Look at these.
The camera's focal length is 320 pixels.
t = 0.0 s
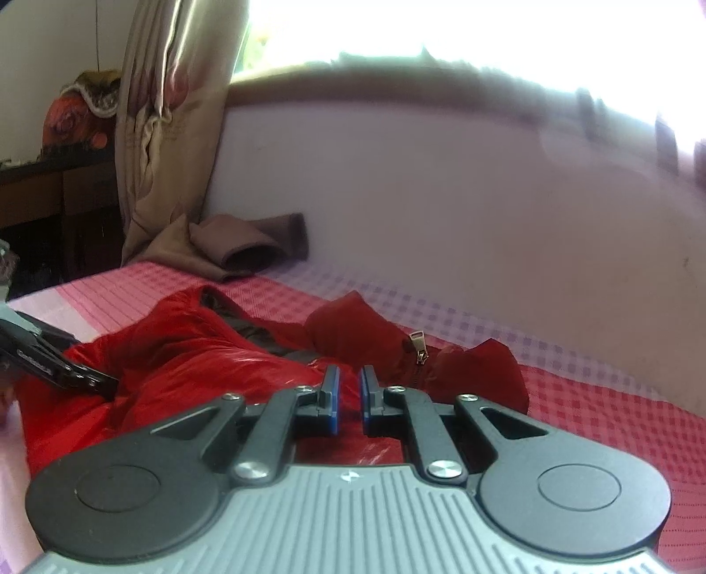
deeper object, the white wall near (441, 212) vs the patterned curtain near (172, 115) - the patterned curtain
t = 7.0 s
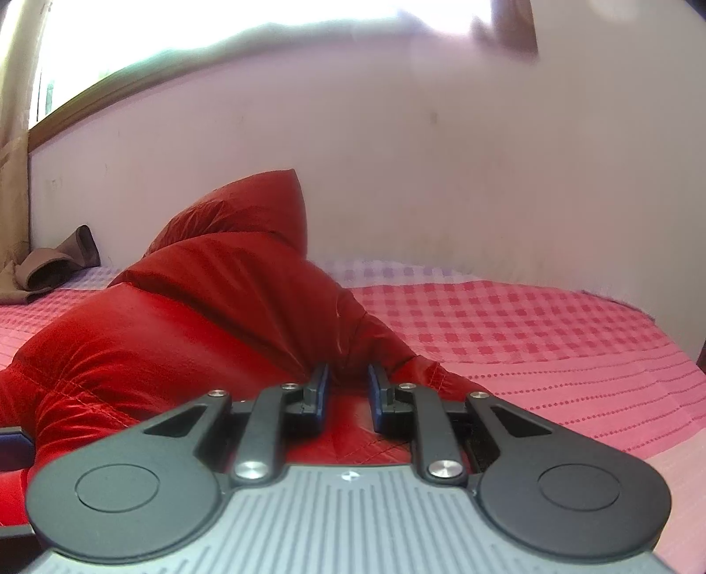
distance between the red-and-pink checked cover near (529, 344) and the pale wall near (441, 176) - 245 mm
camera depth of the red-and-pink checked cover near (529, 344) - 308 mm
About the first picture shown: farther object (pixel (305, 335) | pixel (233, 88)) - pixel (233, 88)
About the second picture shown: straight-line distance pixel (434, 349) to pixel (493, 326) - 92 mm
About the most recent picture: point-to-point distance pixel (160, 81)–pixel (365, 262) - 481 mm
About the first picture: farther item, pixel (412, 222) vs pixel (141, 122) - pixel (141, 122)
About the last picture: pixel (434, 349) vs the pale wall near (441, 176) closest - pixel (434, 349)
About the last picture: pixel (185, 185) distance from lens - 480 mm
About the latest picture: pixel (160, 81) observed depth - 415 mm
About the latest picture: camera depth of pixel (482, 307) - 395 mm
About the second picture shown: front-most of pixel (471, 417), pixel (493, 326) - pixel (471, 417)
